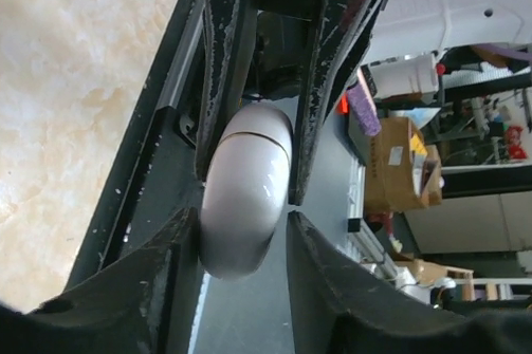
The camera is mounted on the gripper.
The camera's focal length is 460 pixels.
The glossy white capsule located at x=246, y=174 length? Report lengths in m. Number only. 0.05
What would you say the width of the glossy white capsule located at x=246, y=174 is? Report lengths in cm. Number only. 2
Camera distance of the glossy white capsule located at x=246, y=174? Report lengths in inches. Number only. 5
